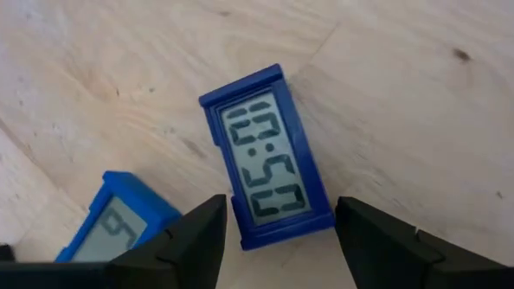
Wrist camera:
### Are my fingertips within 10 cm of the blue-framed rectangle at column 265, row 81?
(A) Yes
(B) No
A

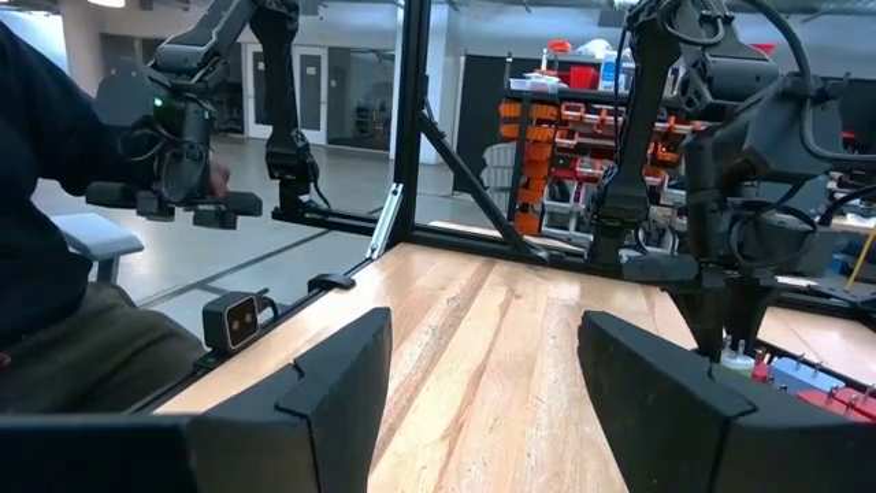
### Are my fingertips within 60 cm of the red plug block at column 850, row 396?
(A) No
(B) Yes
B

